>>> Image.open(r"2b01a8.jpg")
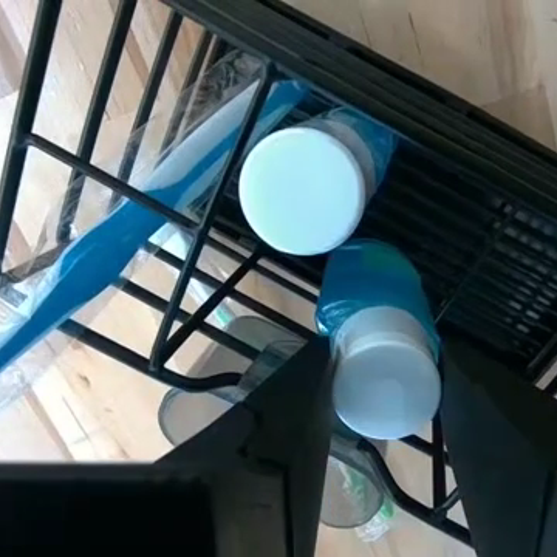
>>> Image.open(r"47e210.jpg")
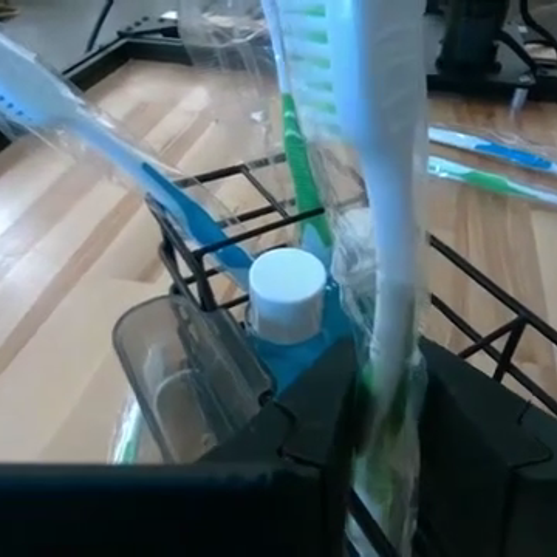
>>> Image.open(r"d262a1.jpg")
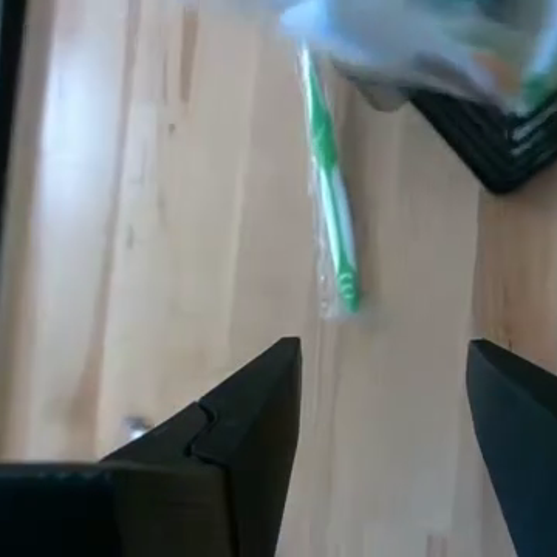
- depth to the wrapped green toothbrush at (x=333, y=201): 27.6 cm.
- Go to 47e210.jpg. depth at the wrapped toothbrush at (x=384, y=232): 7.8 cm.
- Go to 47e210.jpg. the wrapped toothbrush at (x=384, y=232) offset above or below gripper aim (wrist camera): 3.6 cm up.
